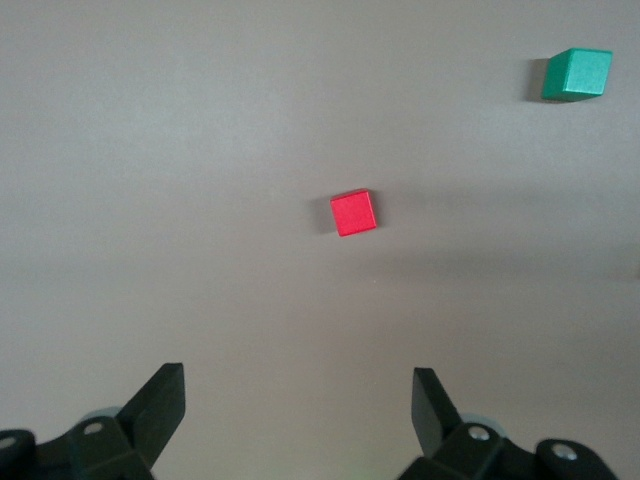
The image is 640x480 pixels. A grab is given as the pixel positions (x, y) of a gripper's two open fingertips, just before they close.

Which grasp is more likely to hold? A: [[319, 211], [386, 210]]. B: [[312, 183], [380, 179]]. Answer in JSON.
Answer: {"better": "A", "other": "slips"}

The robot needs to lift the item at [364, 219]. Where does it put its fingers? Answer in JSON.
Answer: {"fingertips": [[326, 217], [378, 204]]}

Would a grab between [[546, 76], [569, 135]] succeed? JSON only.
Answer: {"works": false, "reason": "slips"}

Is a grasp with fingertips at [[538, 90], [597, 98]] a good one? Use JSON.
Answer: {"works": true}

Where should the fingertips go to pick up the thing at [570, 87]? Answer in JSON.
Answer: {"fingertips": [[551, 109], [593, 44]]}

